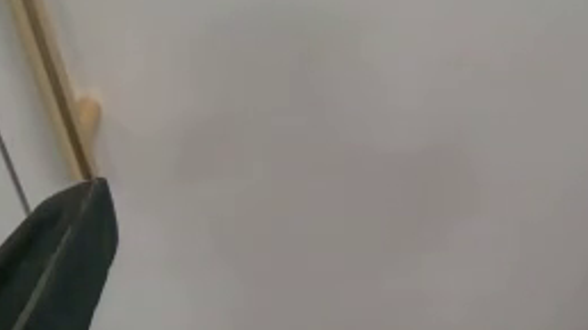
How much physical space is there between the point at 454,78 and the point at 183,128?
0.104 metres

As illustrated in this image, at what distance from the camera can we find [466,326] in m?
0.364

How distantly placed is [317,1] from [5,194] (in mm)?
149

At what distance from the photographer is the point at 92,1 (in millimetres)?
256

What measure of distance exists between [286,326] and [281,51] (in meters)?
0.149

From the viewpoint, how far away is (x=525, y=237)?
32.8cm

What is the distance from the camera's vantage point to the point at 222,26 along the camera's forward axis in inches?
10.33

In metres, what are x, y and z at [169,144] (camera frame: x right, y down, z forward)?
(-0.047, -0.007, 0.292)

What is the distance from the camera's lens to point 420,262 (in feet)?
1.103

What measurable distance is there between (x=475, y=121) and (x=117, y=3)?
5.46 inches

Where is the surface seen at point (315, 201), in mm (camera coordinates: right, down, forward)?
(10, 16, 312)

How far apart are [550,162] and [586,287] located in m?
0.086

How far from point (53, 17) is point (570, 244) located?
23.7 centimetres

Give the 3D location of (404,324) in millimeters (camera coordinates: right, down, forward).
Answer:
(55, 79, 361)

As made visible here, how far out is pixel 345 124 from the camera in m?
0.289

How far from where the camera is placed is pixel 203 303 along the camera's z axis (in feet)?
1.142

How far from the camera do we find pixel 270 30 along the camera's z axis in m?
0.264

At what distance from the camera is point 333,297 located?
13.69 inches
